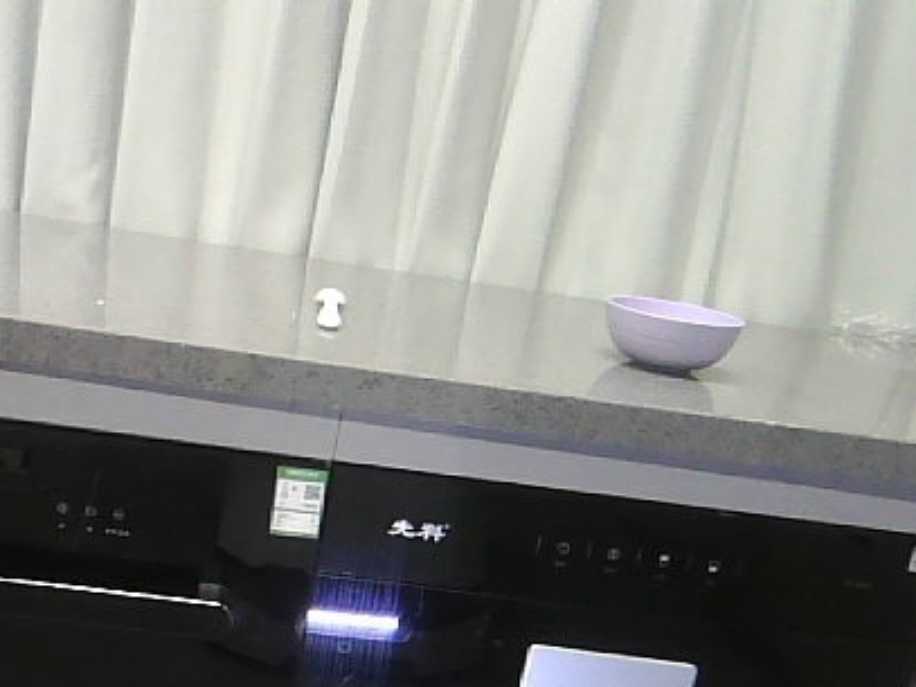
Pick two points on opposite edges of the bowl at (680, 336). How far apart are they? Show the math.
Actual span ≈ 11.2 cm
Endpoints: (608, 322), (728, 346)
Span in the image = √((728 - 608)² + (346 - 322)²) = 122 px
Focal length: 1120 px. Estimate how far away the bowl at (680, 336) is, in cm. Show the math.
Depth = focal length × actual span / span in the image = 1120 × 11.2 / 122 = 102.8 cm
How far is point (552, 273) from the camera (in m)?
1.559
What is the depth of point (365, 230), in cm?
152.8
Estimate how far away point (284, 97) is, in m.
1.459
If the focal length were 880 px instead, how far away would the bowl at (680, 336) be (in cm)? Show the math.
Depth = focal length × actual span / span in the image = 880 × 11.2 / 122 = 80.8 cm
